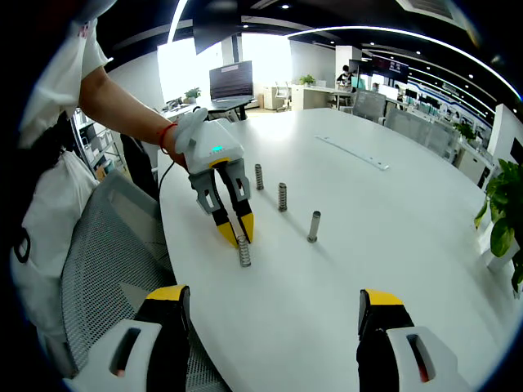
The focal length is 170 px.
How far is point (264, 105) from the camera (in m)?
4.25
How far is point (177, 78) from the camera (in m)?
2.73
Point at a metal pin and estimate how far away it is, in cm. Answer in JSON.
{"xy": [313, 234], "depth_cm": 25.9}
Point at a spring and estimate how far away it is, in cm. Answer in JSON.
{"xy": [242, 241], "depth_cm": 25.6}
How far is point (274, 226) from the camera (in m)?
0.30
